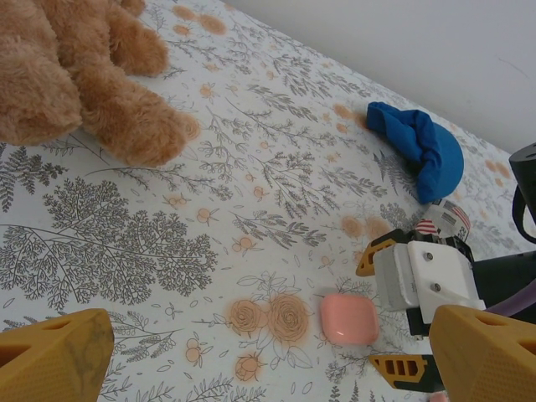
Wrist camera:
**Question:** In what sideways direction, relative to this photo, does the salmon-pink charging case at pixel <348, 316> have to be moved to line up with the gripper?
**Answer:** Left.

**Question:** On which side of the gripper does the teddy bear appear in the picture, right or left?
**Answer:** Left.

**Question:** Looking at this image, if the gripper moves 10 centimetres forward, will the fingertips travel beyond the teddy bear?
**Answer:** No.

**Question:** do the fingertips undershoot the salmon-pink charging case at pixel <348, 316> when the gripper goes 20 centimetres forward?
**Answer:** No.

